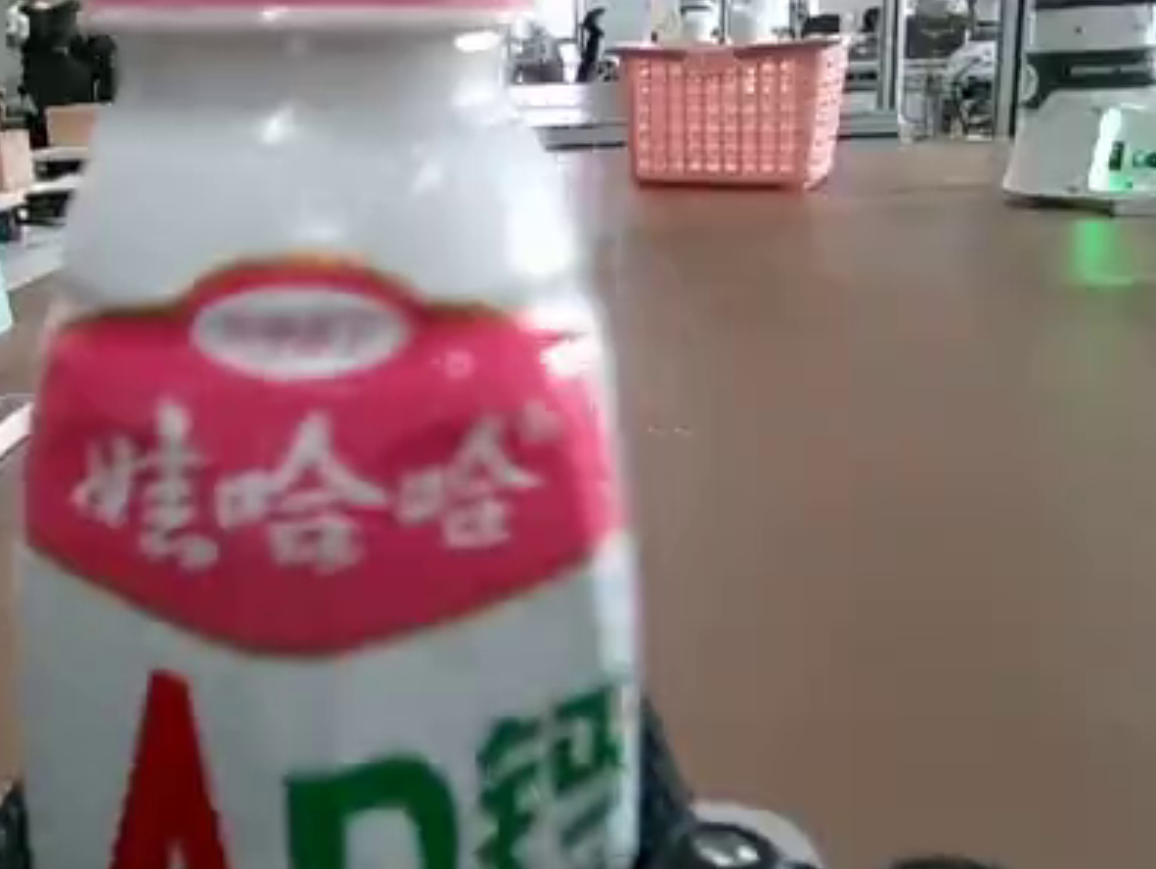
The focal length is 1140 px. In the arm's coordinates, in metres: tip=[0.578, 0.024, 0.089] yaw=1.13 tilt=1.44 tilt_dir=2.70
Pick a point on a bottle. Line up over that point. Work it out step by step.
Bottle: pixel (327, 591)
Spot straight below the gripper: below the picture
Error right in the picture ≈ 0.006 m
Error up in the picture ≈ -0.066 m (measured parallel to the ground, though from here the point appears above the landing spot)
Picture right, in the arm's axes = (cos(yaw), sin(yaw)) = (cos(1.13), sin(1.13)) = (0.427, 0.904)
Picture up, in the arm's axes = (-sin(yaw), cos(yaw)) = (-0.904, 0.427)
Move = error right · picture right + error up · picture up = 0.006 · (0.427, 0.904) + (-0.066) · (-0.904, 0.427) = (0.062, -0.023) m
Goal = tip + move = (0.578, 0.024) + (0.062, -0.023) = (0.640, 0.001) m
Distance to move = √(0.062² + (-0.023)²) = 0.066 m
Already lined up (within 0.02 m)? 0.066 ≥ 0.02, so no
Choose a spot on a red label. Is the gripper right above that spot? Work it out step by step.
Red label: pixel (306, 459)
Spot straight below the gripper: below the picture
Error right in the picture ≈ 0.005 m
Error up in the picture ≈ -0.065 m (measured parallel to the ground, though from here the point appears above the landing spot)
Picture right, in the arm's axes = (cos(yaw), sin(yaw)) = (cos(1.13), sin(1.13)) = (0.427, 0.904)
Picture up, in the arm's axes = (-sin(yaw), cos(yaw)) = (-0.904, 0.427)
Move = error right · picture right + error up · picture up = 0.005 · (0.427, 0.904) + (-0.065) · (-0.904, 0.427) = (0.061, -0.023) m
Goal = tip + move = (0.578, 0.024) + (0.061, -0.023) = (0.639, 0.001) m
Distance to move = √(0.061² + (-0.023)²) = 0.065 m
Lined up (within 0.02 m)? 0.065 ≥ 0.02, so no
